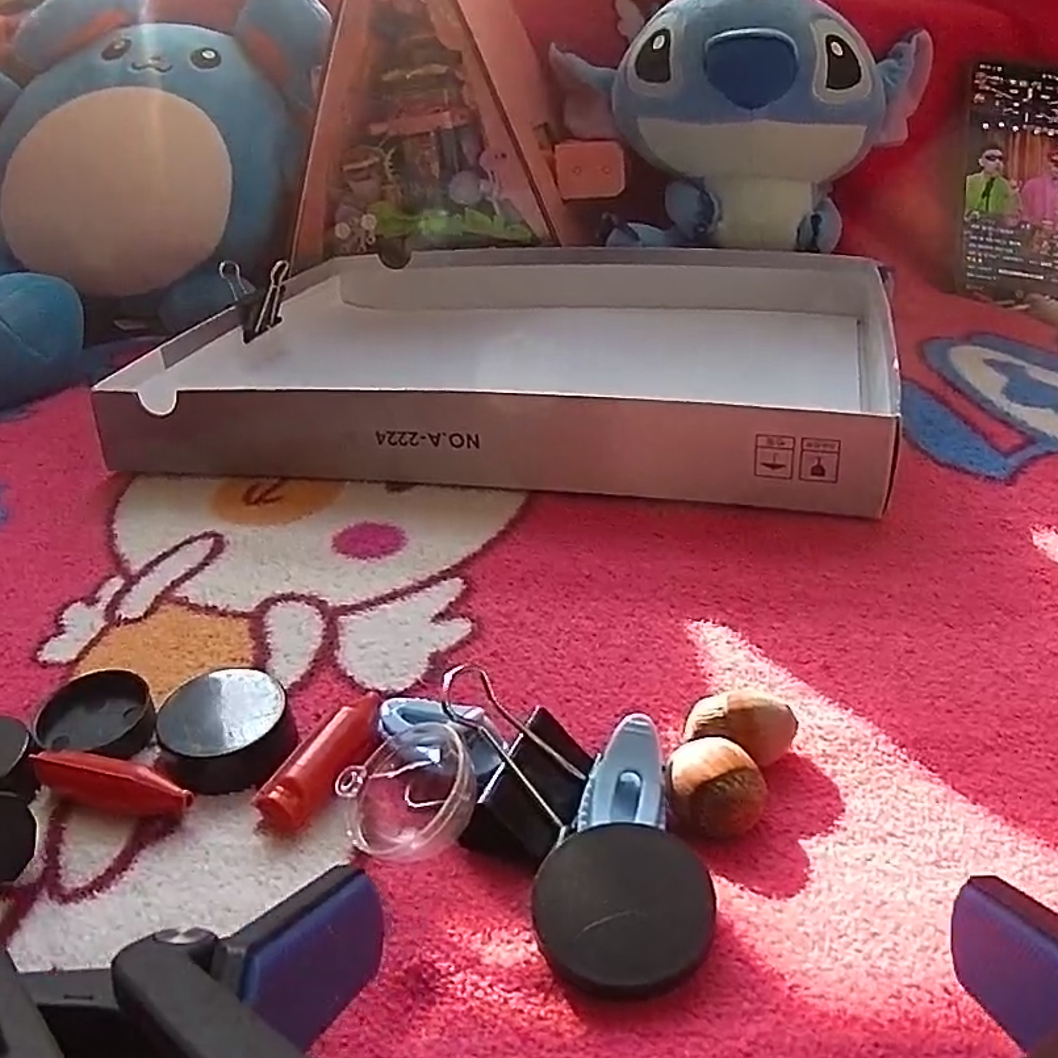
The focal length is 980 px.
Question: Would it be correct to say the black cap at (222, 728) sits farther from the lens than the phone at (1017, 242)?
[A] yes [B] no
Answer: B

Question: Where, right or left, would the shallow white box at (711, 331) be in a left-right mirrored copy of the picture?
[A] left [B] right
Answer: A

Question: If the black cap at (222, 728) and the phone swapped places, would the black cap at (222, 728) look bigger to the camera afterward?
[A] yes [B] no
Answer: B

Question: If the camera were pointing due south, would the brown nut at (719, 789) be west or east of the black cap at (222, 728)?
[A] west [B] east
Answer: A

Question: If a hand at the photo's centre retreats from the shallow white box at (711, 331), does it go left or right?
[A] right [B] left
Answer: B

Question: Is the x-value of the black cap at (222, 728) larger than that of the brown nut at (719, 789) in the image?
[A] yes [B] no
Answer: B

